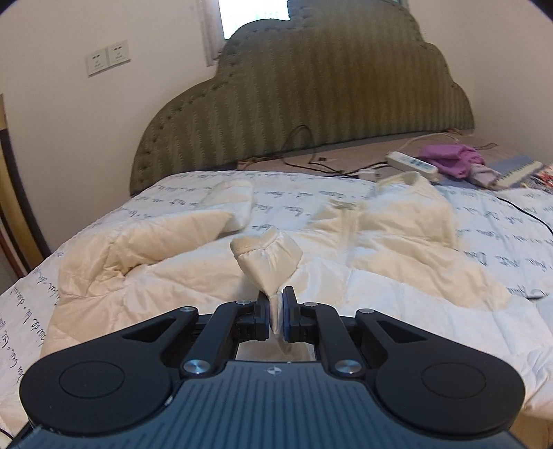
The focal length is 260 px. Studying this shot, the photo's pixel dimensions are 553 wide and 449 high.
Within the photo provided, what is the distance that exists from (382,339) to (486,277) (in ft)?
0.771

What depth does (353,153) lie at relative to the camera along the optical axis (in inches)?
37.70

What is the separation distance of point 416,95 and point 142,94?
4.315 ft

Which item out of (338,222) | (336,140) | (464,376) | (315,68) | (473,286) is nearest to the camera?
(464,376)

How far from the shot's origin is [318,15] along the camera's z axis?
2.510 feet

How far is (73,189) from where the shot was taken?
2.516 ft

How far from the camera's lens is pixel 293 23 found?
2.489ft

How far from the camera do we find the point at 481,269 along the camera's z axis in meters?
0.207

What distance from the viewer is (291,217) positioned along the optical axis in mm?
428

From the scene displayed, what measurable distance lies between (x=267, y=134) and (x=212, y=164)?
9.22 inches

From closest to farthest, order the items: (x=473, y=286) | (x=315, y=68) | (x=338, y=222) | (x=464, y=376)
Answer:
(x=464, y=376) → (x=473, y=286) → (x=338, y=222) → (x=315, y=68)

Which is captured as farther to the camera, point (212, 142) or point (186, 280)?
point (212, 142)

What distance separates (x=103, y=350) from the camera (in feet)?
0.178

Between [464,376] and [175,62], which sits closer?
[464,376]

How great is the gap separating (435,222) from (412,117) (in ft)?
4.008

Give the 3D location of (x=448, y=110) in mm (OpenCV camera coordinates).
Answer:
(1105, -768, 1220)

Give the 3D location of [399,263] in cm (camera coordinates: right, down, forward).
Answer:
(12.4, 3.1, 23.1)

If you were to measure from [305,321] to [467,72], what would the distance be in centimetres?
210.8

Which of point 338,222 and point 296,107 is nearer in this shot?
point 338,222

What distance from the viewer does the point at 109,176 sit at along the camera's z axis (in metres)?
0.809

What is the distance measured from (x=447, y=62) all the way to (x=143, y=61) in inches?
66.70

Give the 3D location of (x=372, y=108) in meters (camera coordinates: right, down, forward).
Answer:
(0.456, -0.569, 1.034)

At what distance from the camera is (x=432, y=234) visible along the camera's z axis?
0.792 ft
